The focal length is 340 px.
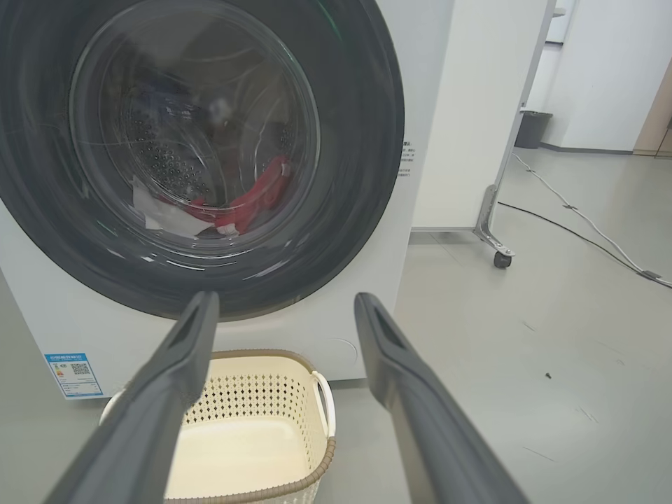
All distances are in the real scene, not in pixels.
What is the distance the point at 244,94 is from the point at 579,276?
1.144 metres

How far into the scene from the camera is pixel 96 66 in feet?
1.072

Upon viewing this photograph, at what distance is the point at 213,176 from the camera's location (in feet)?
1.446

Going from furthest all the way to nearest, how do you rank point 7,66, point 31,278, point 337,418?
point 337,418 > point 31,278 > point 7,66

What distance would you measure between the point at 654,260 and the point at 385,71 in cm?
142.9

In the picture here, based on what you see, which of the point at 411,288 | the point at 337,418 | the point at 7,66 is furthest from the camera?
the point at 411,288

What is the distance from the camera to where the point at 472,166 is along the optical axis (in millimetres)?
1102

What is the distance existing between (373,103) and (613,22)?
3.006 metres

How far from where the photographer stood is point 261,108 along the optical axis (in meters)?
0.409

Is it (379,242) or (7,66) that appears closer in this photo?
(7,66)

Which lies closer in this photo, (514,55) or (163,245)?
(163,245)

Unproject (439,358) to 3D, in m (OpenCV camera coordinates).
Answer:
(0.214, 0.221, 0.722)

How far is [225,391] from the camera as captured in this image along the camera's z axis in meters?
0.507

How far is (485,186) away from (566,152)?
2166mm

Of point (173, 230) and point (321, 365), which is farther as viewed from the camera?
point (321, 365)

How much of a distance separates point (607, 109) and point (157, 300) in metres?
3.341

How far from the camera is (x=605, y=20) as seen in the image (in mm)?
2388

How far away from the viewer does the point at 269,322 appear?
0.510 meters

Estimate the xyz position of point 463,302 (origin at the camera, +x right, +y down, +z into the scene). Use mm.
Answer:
(325, 131, 914)

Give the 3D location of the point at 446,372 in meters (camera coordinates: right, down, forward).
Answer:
(0.217, 0.240, 0.690)

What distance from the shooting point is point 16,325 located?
0.596 m

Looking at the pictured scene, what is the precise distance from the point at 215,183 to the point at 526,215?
1.469m

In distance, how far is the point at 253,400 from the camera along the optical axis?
0.517 metres
